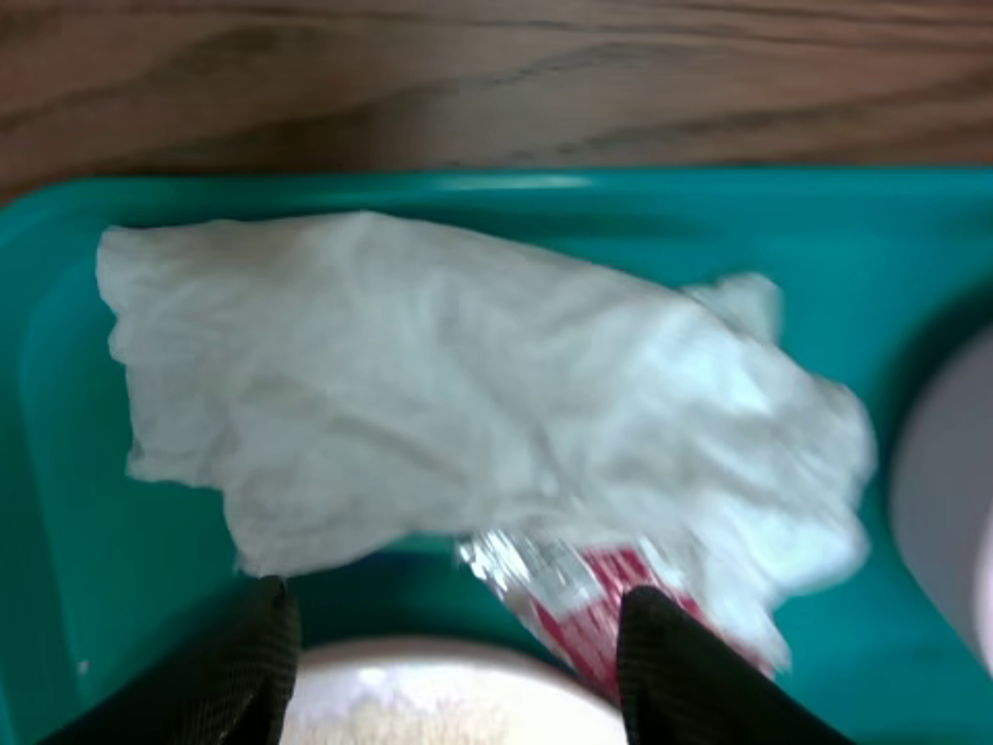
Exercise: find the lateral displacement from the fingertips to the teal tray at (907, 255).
11.7 centimeters to the right.
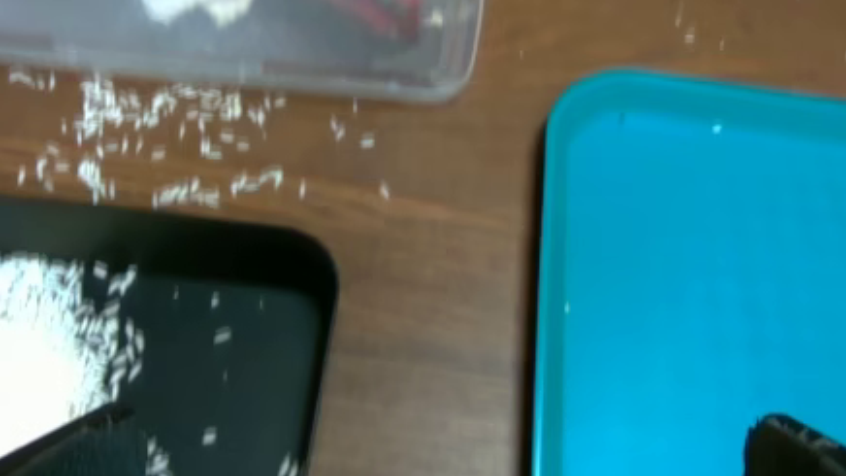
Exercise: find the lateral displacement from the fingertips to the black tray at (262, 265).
7.5 centimeters to the left.
